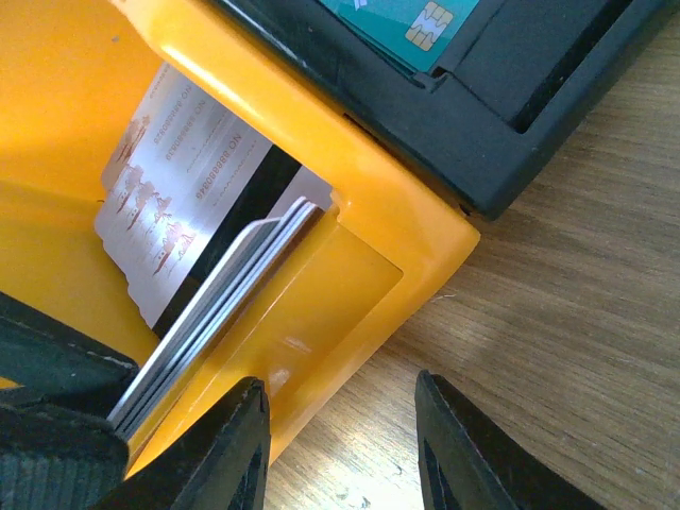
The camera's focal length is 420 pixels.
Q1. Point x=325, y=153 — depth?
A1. 7.1 cm

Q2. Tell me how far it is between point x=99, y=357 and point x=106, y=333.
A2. 7.6 cm

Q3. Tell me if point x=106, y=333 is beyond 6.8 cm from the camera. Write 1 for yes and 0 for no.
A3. 1

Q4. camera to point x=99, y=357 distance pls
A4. 7.5 cm

